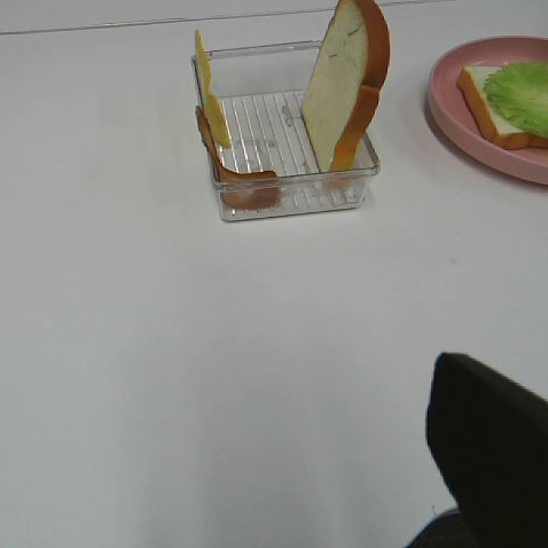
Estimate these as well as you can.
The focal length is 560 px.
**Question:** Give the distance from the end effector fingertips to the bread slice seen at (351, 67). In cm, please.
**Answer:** 38.6 cm.

